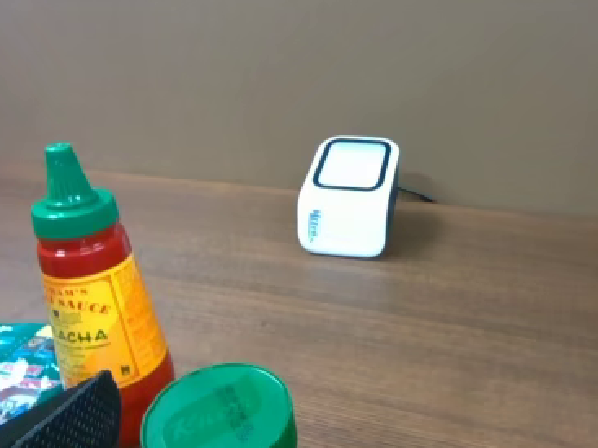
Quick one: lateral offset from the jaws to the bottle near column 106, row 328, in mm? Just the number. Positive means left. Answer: 145
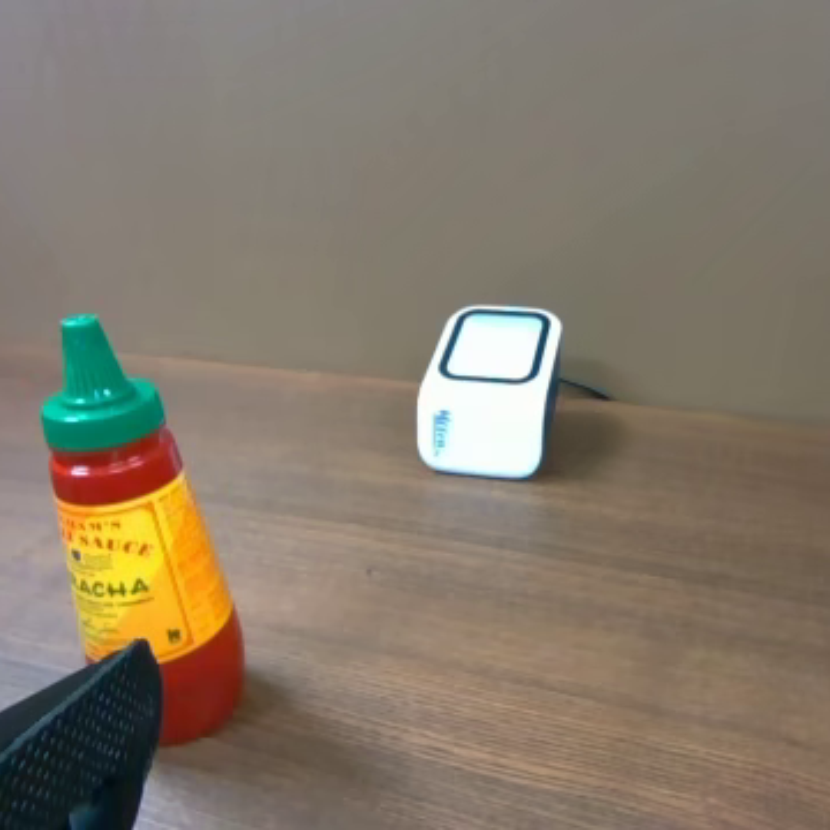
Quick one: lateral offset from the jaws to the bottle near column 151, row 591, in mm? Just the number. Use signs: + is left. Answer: 142
